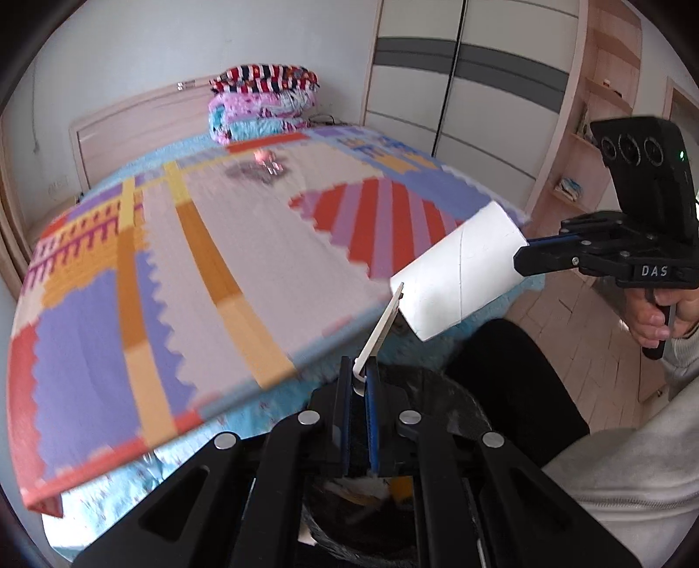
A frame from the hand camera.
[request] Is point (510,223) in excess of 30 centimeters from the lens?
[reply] no
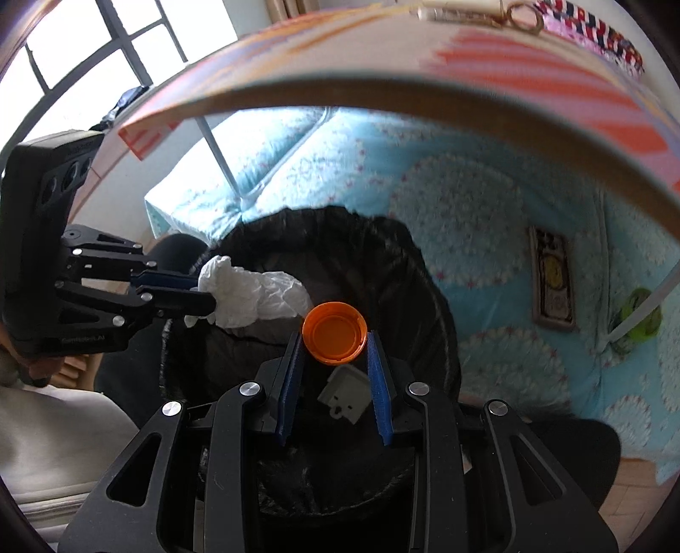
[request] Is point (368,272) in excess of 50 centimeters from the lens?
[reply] no
